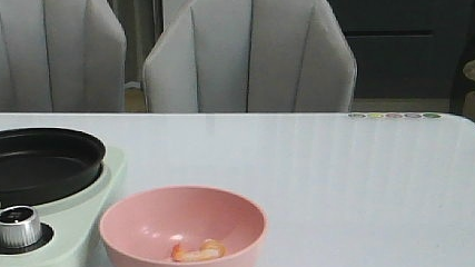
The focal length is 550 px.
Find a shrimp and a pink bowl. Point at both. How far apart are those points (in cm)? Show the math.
Shrimp: at (213, 249), depth ≈ 45.0 cm
Pink bowl: at (141, 227), depth ≈ 47.1 cm
Offset across the image ≈ 6.2 cm
Depth offset = 47.1 − 45.0 = 2.1 cm
Straight-line distance = √(offset across the image² + depth offset²) = √(6.2² + 2.1²) = 6.5 cm
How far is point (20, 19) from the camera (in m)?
1.71
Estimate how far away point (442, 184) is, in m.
0.62
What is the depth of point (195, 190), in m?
0.49
